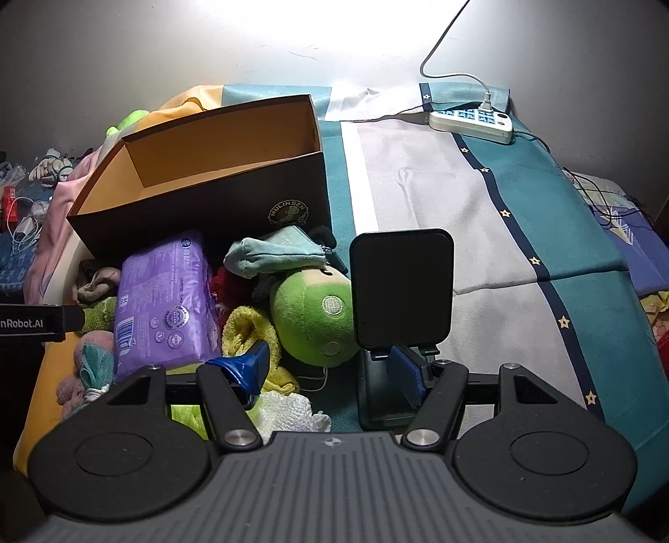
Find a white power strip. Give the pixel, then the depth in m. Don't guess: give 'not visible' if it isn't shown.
(471, 121), 0.502 metres
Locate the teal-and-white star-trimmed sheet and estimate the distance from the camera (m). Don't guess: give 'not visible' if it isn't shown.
(480, 201), 0.392 metres
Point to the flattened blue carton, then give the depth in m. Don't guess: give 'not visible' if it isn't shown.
not visible
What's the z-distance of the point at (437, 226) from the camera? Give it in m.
0.364 metres
